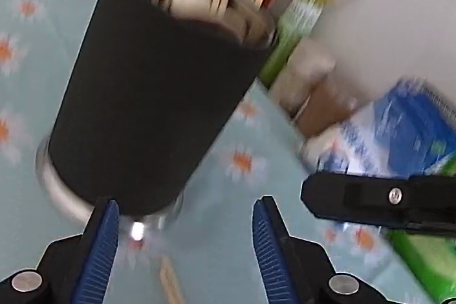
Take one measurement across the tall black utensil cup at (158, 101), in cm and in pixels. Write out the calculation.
Real span: about 9.5 cm
Endpoints: (75, 61), (219, 131)
Span in pixels = sqrt((219 - 75)^2 + (131 - 61)^2) = 160 px
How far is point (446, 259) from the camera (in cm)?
34.6
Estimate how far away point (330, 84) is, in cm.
44.7
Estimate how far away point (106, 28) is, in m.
0.204
